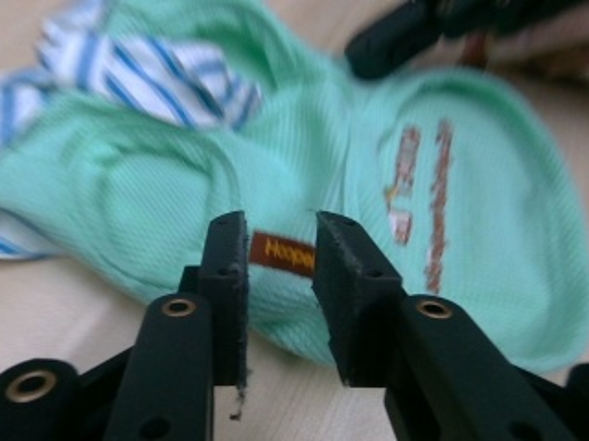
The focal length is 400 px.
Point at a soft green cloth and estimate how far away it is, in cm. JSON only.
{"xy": [120, 179], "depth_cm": 14.6}
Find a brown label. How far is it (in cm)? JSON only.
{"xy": [280, 252], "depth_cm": 12.3}
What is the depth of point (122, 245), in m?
0.13
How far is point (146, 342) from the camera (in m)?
0.06
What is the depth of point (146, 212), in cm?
14.3
